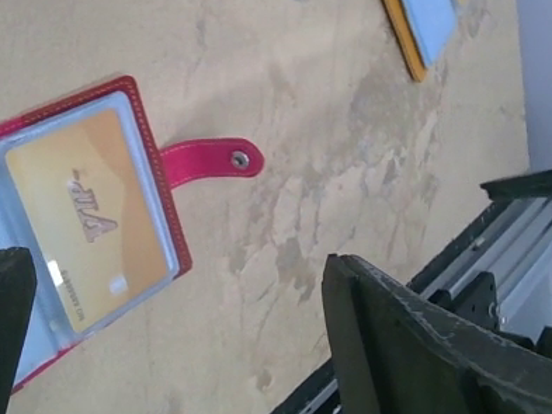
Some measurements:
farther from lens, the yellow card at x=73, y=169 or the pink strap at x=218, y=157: the pink strap
